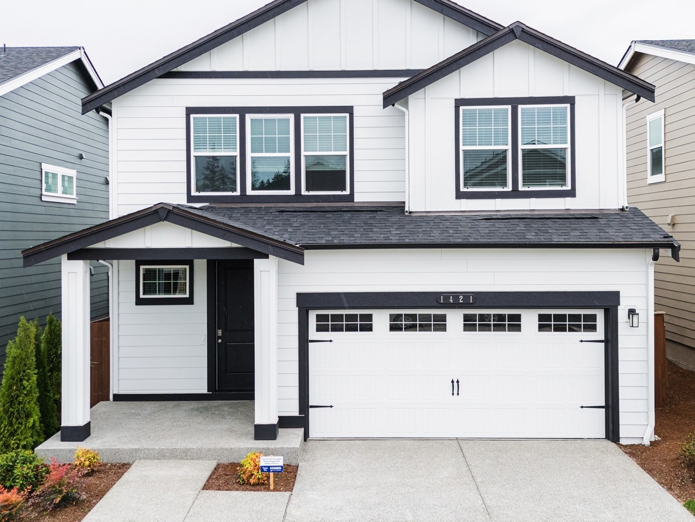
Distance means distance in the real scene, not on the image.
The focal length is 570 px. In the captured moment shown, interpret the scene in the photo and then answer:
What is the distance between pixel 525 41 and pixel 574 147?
181 cm

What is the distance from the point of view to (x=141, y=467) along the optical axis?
7.22 meters

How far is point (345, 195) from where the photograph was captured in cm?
977

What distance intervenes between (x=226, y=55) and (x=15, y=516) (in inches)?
293

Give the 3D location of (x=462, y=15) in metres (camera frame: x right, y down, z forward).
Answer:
(1.96, -4.17, 9.70)

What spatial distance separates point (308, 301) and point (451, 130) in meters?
3.53

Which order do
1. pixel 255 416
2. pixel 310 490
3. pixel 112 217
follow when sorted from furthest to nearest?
1. pixel 112 217
2. pixel 255 416
3. pixel 310 490

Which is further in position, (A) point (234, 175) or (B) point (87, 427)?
(A) point (234, 175)

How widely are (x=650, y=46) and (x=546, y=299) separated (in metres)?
8.35

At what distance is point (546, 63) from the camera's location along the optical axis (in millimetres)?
8908

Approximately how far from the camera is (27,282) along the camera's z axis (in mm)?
10971

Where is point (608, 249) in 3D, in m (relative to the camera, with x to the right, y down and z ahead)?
(3.74, -0.17, 8.08)

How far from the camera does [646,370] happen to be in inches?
317

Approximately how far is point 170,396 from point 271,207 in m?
3.67

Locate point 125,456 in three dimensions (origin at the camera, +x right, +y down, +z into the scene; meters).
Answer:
(-2.94, 2.58, 7.47)

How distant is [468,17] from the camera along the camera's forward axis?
31.8 ft

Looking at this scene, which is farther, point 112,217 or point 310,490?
point 112,217

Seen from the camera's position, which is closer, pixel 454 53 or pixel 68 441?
pixel 68 441

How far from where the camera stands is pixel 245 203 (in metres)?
9.81

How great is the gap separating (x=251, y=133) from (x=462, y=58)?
3.70 metres

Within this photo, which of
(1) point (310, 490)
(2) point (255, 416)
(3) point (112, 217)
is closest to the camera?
(1) point (310, 490)

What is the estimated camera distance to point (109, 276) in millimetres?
9687

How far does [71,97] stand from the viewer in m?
12.9
